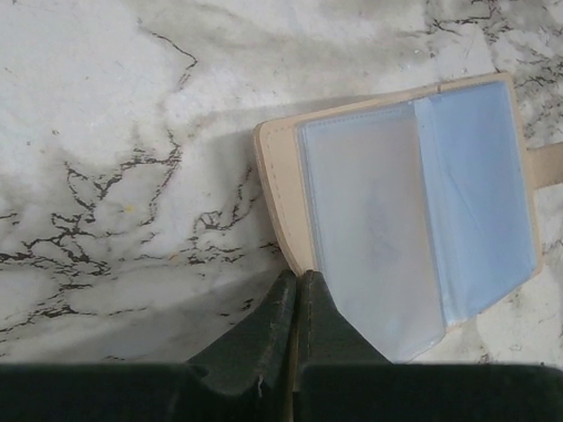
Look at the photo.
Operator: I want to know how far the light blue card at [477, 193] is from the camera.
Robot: 19.9 cm
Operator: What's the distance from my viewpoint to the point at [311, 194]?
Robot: 15.5 cm
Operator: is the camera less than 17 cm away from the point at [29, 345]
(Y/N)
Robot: Y
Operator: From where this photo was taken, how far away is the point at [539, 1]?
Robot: 24.9 cm
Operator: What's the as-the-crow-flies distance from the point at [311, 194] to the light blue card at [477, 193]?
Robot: 8.6 cm
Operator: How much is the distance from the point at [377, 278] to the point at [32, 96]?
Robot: 11.7 cm
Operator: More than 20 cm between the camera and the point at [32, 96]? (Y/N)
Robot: N
